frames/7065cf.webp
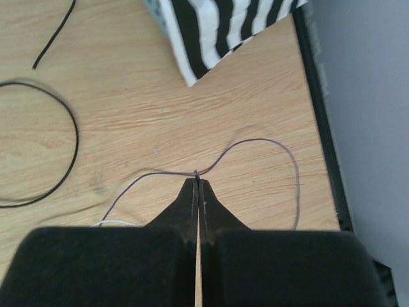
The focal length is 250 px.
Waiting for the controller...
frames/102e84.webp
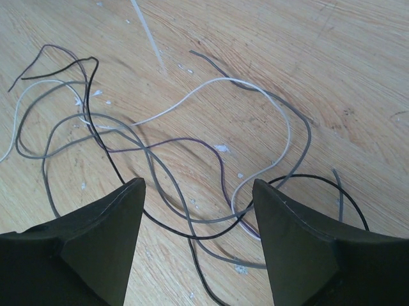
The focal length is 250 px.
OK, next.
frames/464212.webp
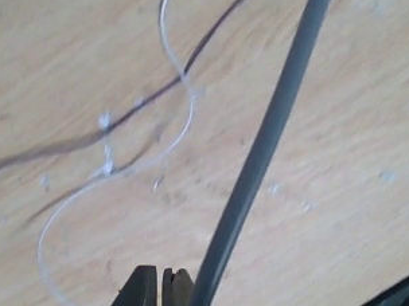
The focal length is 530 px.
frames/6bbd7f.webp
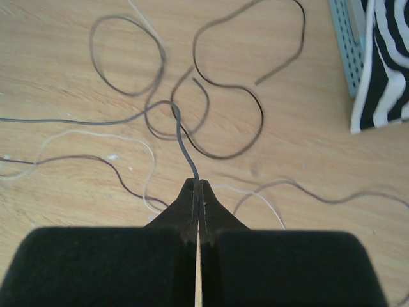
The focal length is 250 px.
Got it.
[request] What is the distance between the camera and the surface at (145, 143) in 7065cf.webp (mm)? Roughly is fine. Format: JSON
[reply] {"value_mm": 284}
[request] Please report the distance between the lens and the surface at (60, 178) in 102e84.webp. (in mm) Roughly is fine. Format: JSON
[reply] {"value_mm": 299}
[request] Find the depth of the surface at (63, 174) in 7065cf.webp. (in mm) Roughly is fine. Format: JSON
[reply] {"value_mm": 256}
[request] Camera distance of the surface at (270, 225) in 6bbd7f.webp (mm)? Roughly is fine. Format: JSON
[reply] {"value_mm": 367}
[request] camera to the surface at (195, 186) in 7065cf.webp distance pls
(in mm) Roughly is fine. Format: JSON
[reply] {"value_mm": 128}
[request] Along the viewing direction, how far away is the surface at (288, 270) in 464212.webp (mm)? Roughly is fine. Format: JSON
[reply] {"value_mm": 369}
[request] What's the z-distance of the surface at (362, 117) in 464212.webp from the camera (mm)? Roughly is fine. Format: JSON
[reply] {"value_mm": 374}
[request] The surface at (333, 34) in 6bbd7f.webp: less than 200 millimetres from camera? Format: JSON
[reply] {"value": false}
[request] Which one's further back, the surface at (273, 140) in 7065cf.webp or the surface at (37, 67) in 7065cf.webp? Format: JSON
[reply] {"value": "surface at (273, 140) in 7065cf.webp"}
